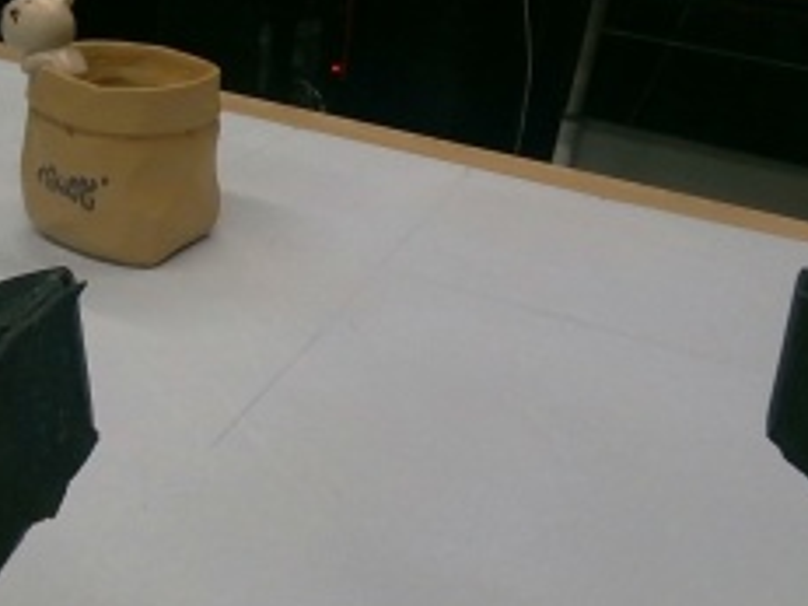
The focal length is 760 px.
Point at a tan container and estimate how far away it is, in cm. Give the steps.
Location: (124, 120)
Edges: (22, 154), (215, 154)
Size in pixels = 215 - 22 = 193 px
True size: about 7.9 cm
Distance from the camera = focal length * true size / size in pixels = 760 * 7.9 / 193 = 31.1 cm
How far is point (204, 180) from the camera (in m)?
0.326
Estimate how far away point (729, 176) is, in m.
1.613
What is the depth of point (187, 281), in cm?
31.6
